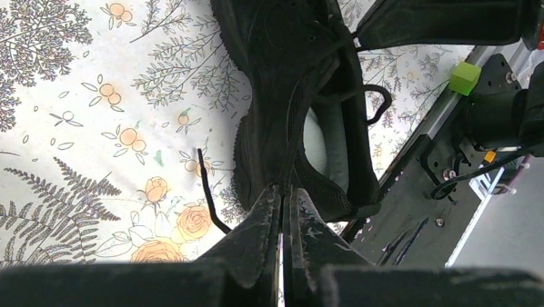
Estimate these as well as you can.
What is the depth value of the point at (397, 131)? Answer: Approximately 411mm
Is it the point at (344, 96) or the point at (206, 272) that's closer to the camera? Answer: The point at (206, 272)
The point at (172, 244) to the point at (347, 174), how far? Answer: Approximately 145mm
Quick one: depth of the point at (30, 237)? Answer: Approximately 266mm
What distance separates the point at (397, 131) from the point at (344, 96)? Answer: Approximately 155mm
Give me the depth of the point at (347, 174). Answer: Approximately 272mm
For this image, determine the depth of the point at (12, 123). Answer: Approximately 264mm
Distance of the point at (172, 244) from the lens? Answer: Approximately 306mm
